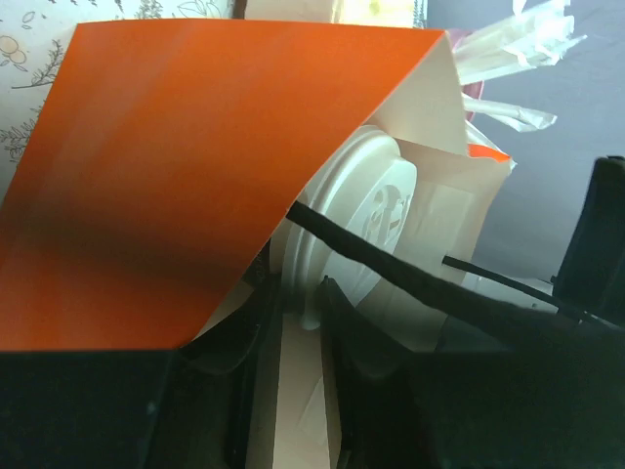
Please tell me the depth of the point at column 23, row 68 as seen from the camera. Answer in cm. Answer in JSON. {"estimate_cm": 24.3}
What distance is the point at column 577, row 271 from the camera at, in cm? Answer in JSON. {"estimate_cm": 21.1}
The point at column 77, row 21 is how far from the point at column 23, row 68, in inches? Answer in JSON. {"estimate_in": 1.9}
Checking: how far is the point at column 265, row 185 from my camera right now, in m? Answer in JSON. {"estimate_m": 0.118}
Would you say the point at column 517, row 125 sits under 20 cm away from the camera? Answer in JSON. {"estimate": false}
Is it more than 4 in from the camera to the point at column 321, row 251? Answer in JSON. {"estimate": true}
